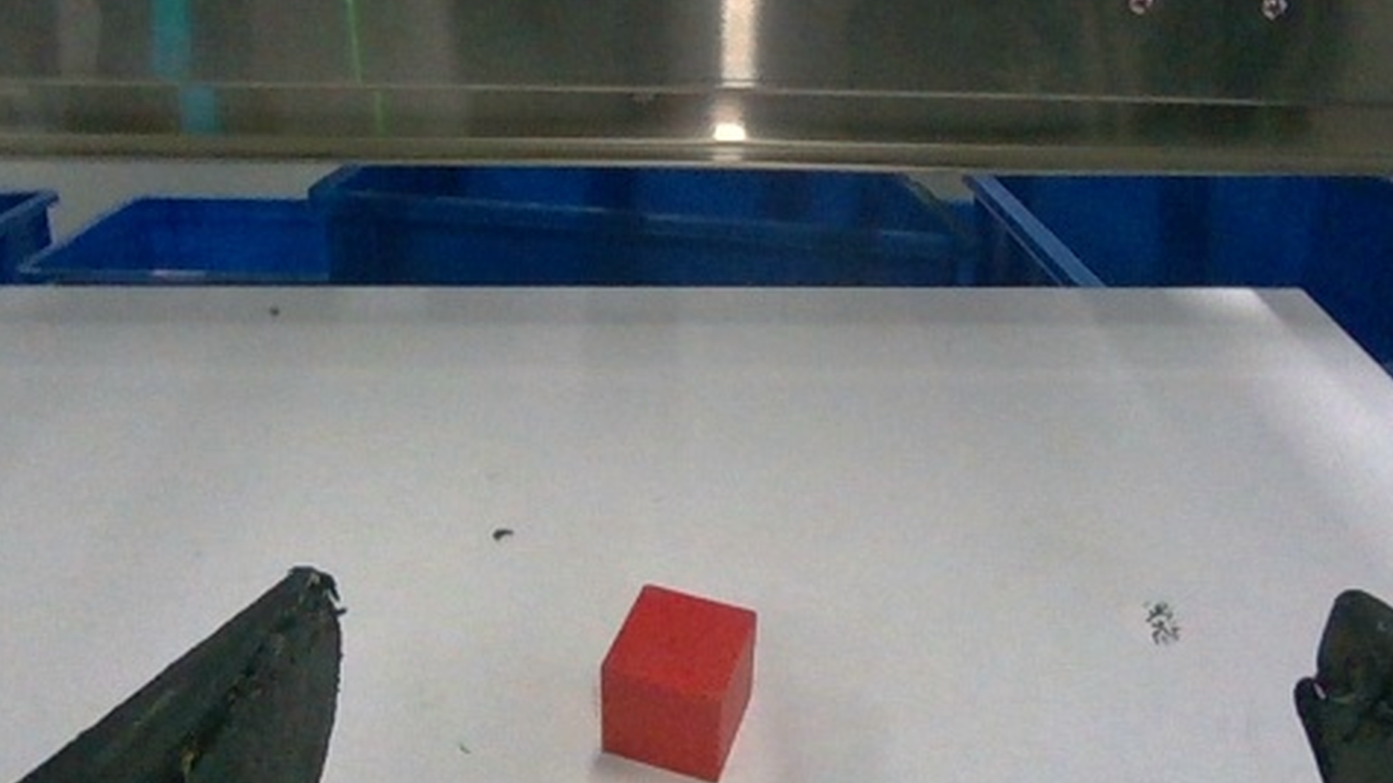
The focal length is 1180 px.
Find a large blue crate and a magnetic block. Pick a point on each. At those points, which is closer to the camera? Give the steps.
Large blue crate: at (406, 224), depth ~ 81.8 cm
Magnetic block: at (678, 667), depth ~ 31.7 cm
Compare the depths: 31.7 < 81.8
Closer to the camera: magnetic block
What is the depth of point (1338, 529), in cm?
42.9
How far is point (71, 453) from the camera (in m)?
0.45
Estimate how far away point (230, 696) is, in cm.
8.1
